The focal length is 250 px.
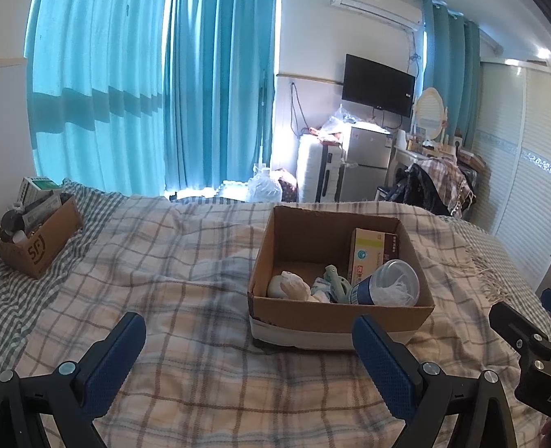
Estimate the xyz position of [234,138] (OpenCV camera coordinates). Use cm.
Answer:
(-35.4, -78.1, 217.9)

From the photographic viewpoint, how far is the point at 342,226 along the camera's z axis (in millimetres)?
409

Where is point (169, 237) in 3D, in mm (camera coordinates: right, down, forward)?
(-217, 26, 487)

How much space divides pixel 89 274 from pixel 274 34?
2.282 meters

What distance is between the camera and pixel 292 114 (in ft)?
6.810

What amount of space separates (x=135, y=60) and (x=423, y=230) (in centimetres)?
171.6

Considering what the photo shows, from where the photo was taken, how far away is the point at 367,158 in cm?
188.8

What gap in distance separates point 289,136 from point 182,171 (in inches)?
41.11

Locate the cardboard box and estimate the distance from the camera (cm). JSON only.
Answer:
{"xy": [340, 320], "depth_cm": 25.3}

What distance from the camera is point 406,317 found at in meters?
0.247

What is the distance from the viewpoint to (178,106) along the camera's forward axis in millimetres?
1952

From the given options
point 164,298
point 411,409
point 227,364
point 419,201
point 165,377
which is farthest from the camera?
point 419,201

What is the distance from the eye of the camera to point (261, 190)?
5.570 ft

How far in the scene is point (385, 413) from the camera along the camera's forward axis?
0.681 feet

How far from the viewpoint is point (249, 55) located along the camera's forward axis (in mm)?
1856

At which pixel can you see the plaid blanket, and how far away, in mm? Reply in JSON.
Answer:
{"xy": [184, 282], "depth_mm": 352}

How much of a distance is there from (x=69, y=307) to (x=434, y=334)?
595 millimetres

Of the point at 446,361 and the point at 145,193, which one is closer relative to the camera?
the point at 446,361

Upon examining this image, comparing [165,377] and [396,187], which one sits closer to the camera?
[165,377]
